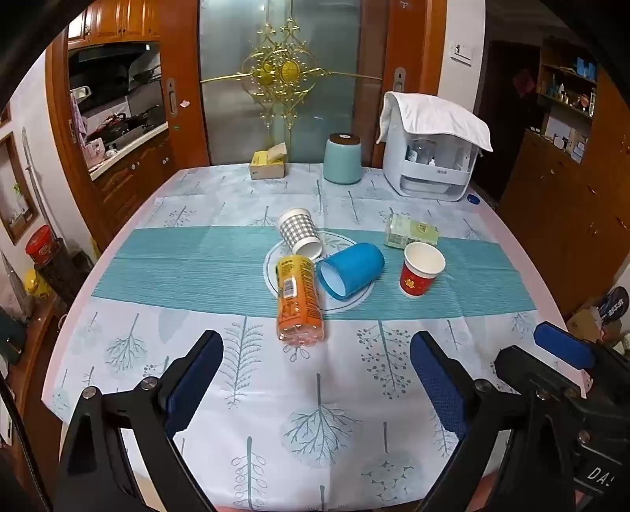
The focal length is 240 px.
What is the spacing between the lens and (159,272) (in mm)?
411

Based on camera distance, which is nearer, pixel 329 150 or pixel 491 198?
pixel 329 150

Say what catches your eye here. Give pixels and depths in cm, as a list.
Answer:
- green tissue pack [414,231]: 43.7 cm
- checked paper cup [299,232]: 41.6 cm
- red paper cup [421,269]: 33.7 cm
- orange bottle [298,299]: 31.4 cm
- blue plastic cup [351,272]: 35.9 cm

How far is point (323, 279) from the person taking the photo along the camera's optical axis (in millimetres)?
407

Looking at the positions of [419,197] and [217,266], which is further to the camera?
[419,197]

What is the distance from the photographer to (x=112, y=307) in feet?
1.12

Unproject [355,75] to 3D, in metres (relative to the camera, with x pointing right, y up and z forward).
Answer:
(0.135, 0.614, 0.588)

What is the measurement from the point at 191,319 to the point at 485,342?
494 millimetres

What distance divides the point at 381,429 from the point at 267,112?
0.87 m

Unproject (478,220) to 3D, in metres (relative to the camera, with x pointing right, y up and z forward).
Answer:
(0.494, 0.139, 0.592)

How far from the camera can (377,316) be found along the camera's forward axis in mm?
367

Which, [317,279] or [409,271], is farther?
[317,279]

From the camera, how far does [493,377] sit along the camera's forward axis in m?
0.28

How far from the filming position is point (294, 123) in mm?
709

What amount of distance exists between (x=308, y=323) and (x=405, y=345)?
157 mm

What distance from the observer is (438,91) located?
556 mm

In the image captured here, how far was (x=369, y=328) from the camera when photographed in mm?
352

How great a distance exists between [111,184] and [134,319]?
129.1cm
